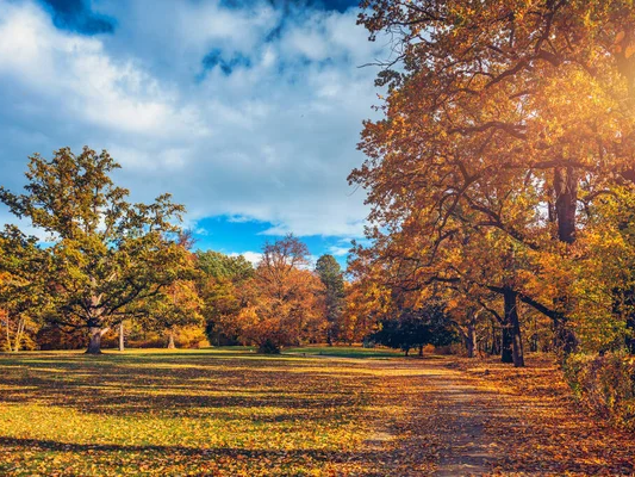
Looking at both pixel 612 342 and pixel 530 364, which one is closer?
pixel 612 342

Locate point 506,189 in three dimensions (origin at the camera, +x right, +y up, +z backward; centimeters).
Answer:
(698, 182, -1624)

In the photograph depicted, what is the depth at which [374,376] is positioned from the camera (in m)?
23.5

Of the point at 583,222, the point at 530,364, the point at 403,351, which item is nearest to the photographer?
the point at 583,222

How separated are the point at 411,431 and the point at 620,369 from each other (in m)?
4.45

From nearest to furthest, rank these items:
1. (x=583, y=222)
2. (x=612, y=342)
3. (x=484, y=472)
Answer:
(x=484, y=472) < (x=612, y=342) < (x=583, y=222)

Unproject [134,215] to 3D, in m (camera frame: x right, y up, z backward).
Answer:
(-16.27, 2.06, -38.75)

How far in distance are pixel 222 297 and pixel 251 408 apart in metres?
55.0

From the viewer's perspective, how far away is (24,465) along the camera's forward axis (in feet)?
23.5

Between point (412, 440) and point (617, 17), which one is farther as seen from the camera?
point (617, 17)

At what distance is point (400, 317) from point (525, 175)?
23235mm

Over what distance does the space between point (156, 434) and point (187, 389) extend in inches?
311

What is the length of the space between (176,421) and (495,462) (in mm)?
7486

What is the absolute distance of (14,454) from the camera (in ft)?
25.6

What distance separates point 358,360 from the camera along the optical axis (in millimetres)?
38817

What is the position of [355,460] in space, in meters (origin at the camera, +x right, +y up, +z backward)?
(0.66, -3.83, -7.57)

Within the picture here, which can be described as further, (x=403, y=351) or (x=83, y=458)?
(x=403, y=351)

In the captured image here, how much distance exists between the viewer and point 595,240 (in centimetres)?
1093

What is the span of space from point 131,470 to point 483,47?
43.2 feet

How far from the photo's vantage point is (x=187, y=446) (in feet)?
27.9

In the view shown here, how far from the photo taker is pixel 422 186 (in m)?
16.3

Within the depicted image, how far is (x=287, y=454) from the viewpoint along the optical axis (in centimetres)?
792

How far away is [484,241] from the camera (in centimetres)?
2308
